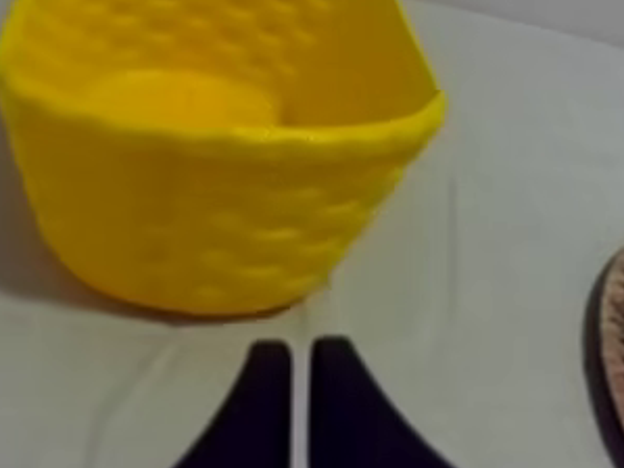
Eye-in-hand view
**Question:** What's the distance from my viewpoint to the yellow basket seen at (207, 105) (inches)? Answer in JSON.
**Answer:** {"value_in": 19.7}

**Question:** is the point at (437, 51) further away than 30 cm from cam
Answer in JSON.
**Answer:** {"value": true}

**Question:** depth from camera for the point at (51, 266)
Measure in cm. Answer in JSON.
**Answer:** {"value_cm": 38.8}

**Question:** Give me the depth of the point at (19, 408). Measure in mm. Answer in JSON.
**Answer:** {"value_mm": 323}

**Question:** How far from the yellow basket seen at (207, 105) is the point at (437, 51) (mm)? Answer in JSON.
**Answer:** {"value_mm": 229}

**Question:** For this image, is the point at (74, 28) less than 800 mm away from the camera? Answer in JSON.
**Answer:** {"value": true}

